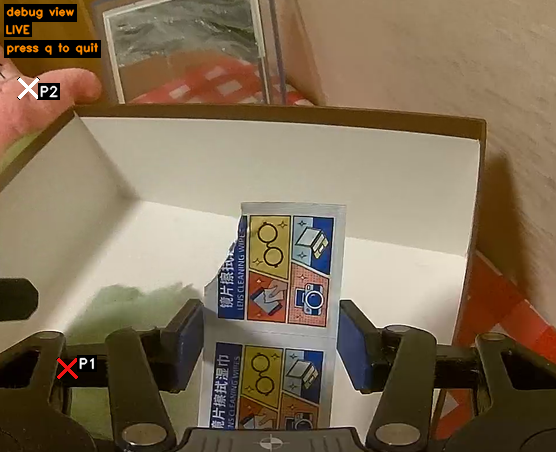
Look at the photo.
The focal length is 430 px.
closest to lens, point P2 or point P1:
point P1
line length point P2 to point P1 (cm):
45.1
